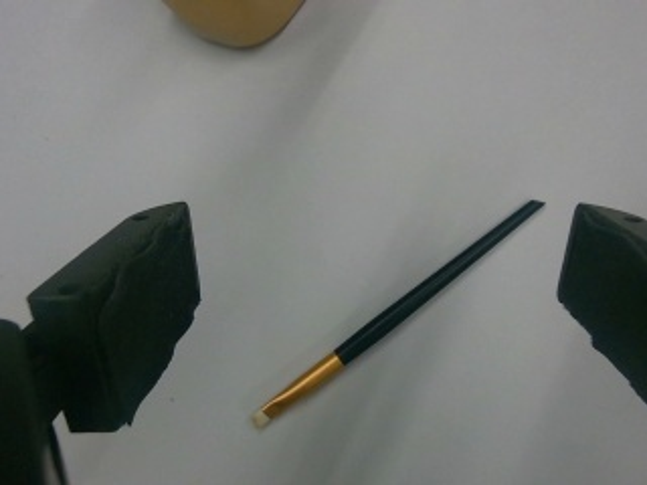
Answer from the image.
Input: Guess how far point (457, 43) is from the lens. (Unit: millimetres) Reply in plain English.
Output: Point (457, 43) lies at roughly 209 mm from the camera.
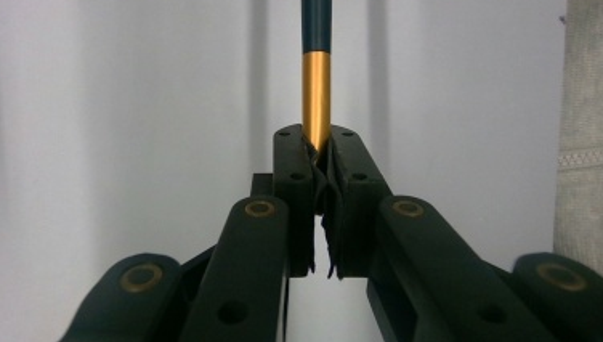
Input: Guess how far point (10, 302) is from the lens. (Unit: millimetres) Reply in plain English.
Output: Point (10, 302) lies at roughly 163 mm from the camera.
